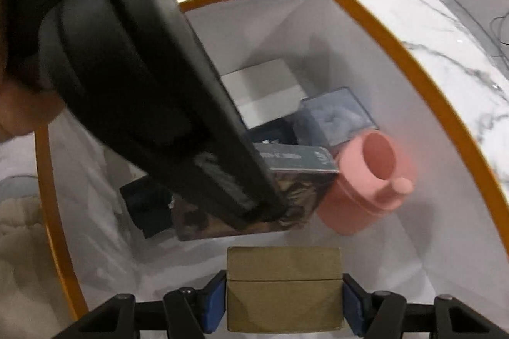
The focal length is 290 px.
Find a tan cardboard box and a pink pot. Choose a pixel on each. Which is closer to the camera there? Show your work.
Tan cardboard box: pixel (284, 271), depth ≈ 13.1 cm
Pink pot: pixel (371, 186), depth ≈ 17.2 cm
Depths: 13.1 < 17.2
Answer: tan cardboard box
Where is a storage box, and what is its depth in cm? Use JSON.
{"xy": [483, 182], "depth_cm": 14.2}
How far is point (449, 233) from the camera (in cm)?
18.5
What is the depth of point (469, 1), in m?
1.071
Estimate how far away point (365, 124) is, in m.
0.213
